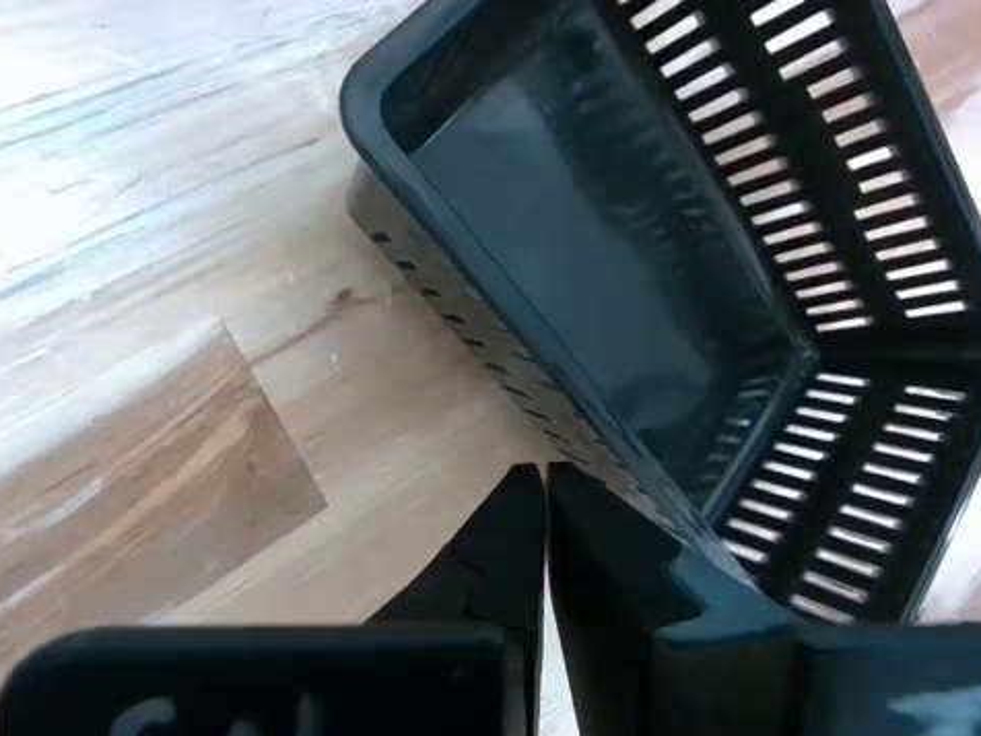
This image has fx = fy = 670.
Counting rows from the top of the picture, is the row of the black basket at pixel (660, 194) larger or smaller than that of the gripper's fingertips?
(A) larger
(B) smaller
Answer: B
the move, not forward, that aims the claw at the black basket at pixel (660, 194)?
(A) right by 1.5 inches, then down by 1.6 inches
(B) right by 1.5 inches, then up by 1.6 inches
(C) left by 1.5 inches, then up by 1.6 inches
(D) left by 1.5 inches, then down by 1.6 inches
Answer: B
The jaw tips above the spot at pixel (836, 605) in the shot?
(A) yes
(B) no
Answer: A
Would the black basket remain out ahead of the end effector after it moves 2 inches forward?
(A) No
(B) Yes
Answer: B
